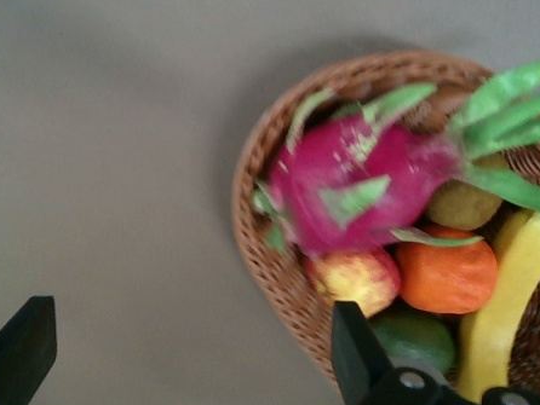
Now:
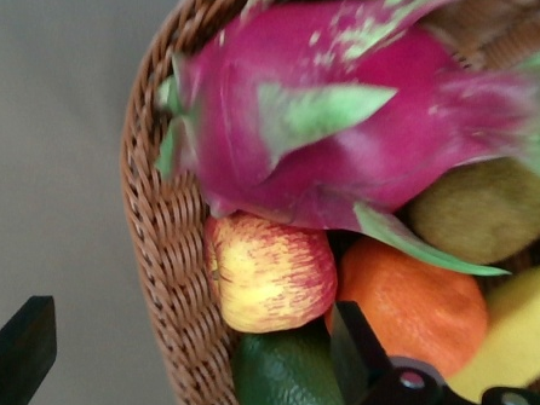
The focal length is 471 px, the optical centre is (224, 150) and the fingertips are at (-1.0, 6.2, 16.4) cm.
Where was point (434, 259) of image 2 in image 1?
[445, 242]
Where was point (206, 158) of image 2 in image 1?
[301, 235]
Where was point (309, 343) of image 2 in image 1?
[398, 313]
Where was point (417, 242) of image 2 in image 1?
[430, 238]
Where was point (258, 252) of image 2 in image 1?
[346, 271]
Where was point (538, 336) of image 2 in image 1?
[528, 256]
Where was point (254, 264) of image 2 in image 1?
[347, 279]
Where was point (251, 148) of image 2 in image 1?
[327, 224]
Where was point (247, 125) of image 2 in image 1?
[321, 213]
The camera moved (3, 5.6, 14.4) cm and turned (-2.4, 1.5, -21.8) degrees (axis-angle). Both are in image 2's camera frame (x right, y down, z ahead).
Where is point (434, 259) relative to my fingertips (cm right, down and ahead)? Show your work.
Match in image 1: (445, 242)
Lens distortion: small
Corrected for the turn = (445, 242) rotated by (2.4, -1.5, 21.8) degrees = (383, 293)
Shift in x = 383 − 434 = -51 px
Pixels from centre = 383 − 224 = 159 px
Depth = (focal length × move right − pixels from centre × move ahead) / shift = (471 × 3 − 159 × 14.4) / (-51) = (1413 − 2289.6) / (-51) = -876.6 / (-51) = 17.2 cm
Right of the camera = (x − centre x) × depth / focal length = (434 − 224) × 17.2 / 471 = 7.7 cm
Down from the camera = (y − centre y) × depth / focal length = (259 − 150) × 17.2 / 471 = 4.0 cm
Offset = (right, down, depth) − fingertips = (7.7, 4.0, 17.2) − (-1.0, 6.2, 16.4) = (8.7, -2.2, 0.8) cm
If I closed now, would that point be between the fingertips? no
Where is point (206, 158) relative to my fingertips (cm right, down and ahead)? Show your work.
Match in image 1: (301, 235)
Lens distortion: small
Corrected for the turn = (301, 235) rotated by (2.4, -1.5, 21.8) degrees = (255, 235)
Shift in y = 235 − 158 = 77 px
Pixels from centre = 235 − 150 = 85 px
Depth = (focal length × move down − pixels from centre × move ahead) / shift = (471 × 5.6 − 85 × 14.4) / 77 = (2637.6 − 1224) / 77 = 1413.6 / 77 = 18.4 cm
Right of the camera = (x − centre x) × depth / focal length = (206 − 224) × 18.4 / 471 = -0.7 cm
Down from the camera = (y − centre y) × depth / focal length = (158 − 150) × 18.4 / 471 = 0.3 cm
Offset = (right, down, depth) − fingertips = (-0.7, 0.3, 18.4) − (-1.0, 6.2, 16.4) = (0.3, -5.9, 2.0) cm
If I closed now, would that point be between the fingertips? no
